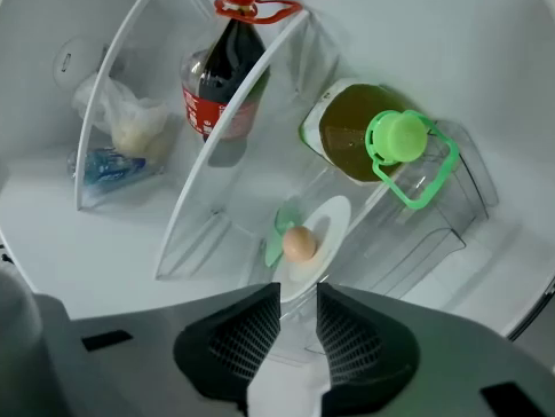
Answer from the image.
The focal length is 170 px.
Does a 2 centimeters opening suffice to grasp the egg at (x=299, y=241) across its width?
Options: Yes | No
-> No
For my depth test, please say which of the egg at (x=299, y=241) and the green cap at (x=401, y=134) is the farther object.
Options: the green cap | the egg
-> the egg
